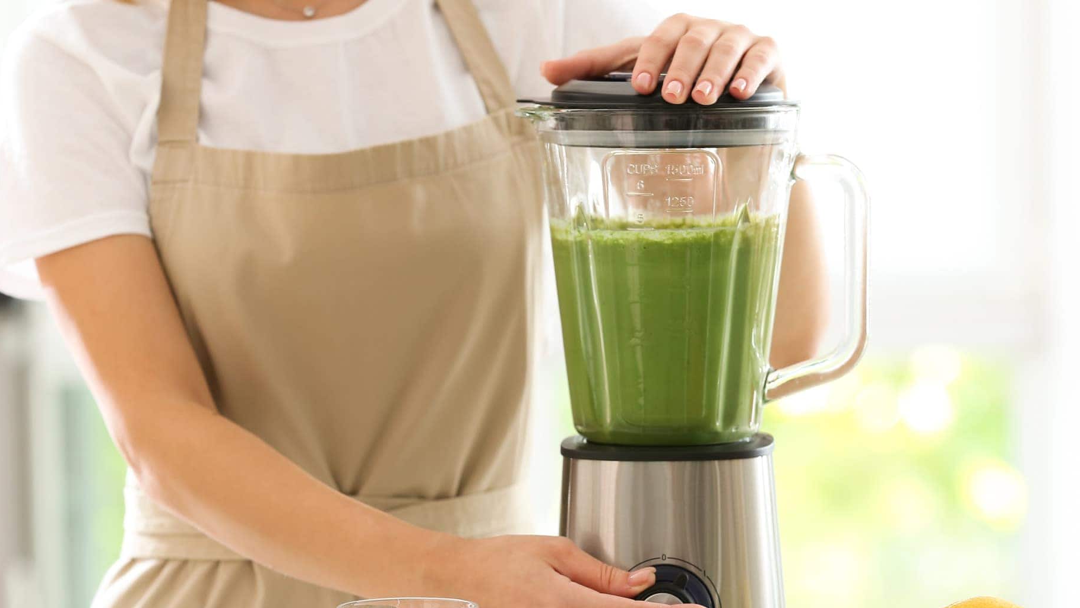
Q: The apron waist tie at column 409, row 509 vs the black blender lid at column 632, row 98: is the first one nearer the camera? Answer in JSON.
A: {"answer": false}
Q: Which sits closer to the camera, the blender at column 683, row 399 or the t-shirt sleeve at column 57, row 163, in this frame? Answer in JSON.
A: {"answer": "blender"}
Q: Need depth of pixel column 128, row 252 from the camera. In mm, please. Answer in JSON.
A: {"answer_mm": 1517}
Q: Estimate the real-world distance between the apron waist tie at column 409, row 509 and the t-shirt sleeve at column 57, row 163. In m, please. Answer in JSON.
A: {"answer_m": 0.337}
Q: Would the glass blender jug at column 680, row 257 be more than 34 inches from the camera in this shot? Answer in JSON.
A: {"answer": true}
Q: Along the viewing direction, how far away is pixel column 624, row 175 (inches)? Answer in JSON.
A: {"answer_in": 51.8}
